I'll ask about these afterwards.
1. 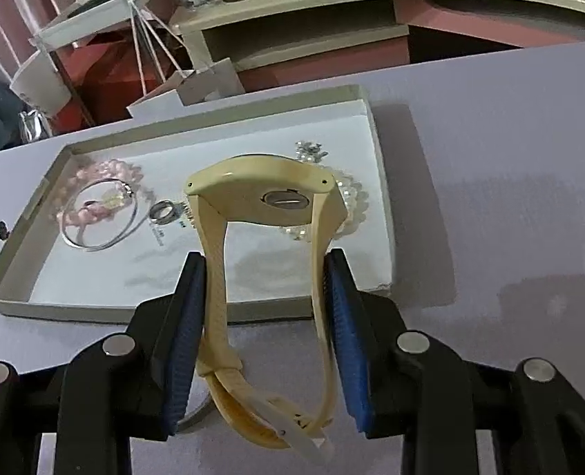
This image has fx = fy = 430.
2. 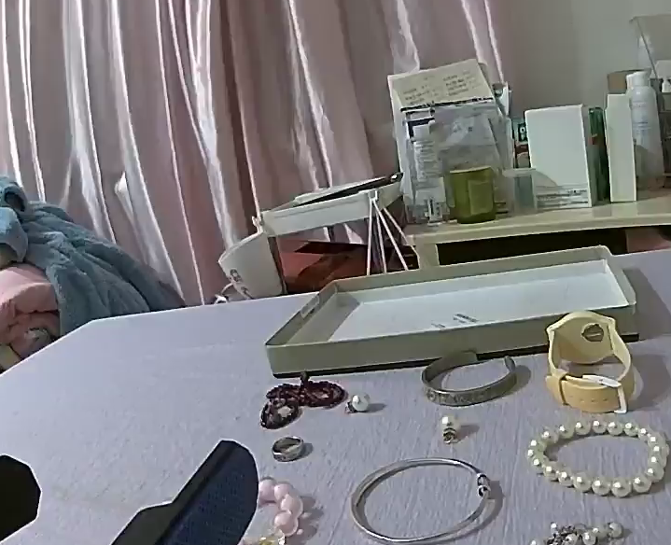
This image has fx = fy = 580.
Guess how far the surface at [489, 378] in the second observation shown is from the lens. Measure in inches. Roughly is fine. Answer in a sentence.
The surface at [489, 378] in the second observation shown sits 15 inches from the camera.
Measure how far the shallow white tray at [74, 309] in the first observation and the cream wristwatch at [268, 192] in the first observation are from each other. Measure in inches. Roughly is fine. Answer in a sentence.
The 3D distance between the shallow white tray at [74, 309] in the first observation and the cream wristwatch at [268, 192] in the first observation comes to 7 inches.
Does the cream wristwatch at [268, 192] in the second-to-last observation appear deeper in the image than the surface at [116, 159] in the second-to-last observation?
no
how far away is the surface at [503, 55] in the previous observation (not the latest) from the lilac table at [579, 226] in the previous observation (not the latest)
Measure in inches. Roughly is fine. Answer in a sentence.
As the crow flies, the lilac table at [579, 226] in the previous observation (not the latest) to the surface at [503, 55] in the previous observation (not the latest) is 8 inches.
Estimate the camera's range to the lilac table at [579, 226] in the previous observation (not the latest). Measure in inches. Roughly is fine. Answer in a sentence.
The estimated depth of the lilac table at [579, 226] in the previous observation (not the latest) from the camera is 9 inches.
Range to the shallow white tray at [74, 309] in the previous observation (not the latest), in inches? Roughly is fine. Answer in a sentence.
The distance between the lens and the shallow white tray at [74, 309] in the previous observation (not the latest) is 10 inches.
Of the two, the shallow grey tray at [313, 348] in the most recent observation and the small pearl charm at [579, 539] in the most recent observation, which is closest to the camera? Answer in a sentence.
When the shallow grey tray at [313, 348] in the most recent observation and the small pearl charm at [579, 539] in the most recent observation are compared by distance to the camera, the closer is the small pearl charm.
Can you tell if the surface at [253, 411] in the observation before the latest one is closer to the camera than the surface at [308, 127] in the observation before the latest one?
yes
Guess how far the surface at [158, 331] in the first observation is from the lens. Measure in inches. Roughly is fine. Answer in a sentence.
Along the camera's viewing axis, the surface at [158, 331] in the first observation is 3 inches out.
